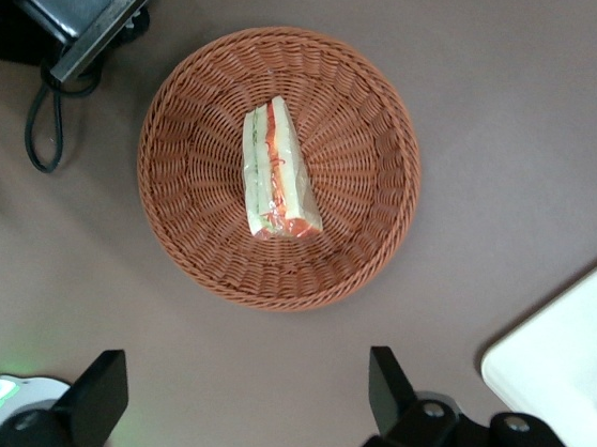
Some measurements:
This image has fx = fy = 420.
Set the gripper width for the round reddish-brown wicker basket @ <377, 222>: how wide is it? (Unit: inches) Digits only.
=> 11.5
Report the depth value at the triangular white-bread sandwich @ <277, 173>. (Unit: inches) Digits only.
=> 14.8
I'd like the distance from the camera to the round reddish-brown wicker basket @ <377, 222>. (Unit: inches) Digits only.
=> 17.8
